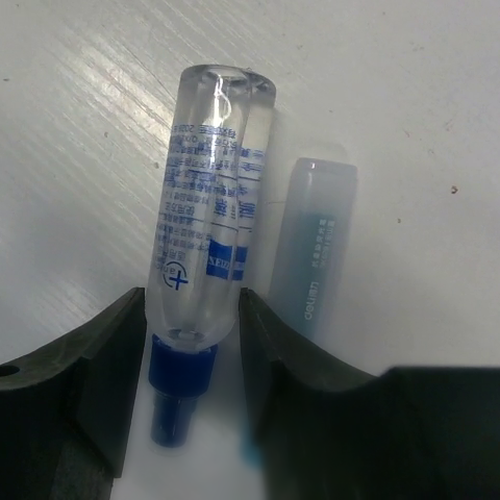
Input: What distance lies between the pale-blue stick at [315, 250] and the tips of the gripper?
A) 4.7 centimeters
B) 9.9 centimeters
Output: A) 4.7 centimeters
